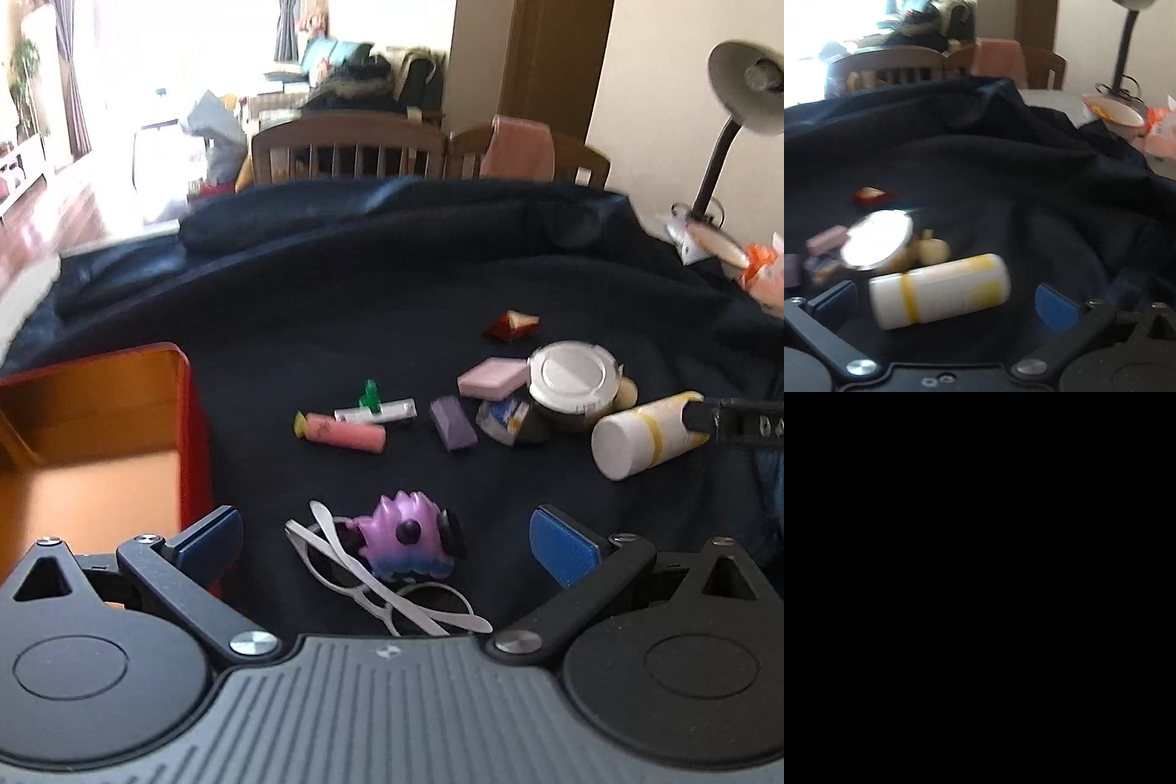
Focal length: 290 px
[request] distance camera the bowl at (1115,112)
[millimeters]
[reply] 466 mm.
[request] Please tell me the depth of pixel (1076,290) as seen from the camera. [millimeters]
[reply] About 247 mm.
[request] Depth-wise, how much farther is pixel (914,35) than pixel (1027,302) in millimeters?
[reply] Pixel (914,35) is 1352 mm farther back.
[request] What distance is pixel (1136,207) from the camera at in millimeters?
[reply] About 288 mm from the camera.
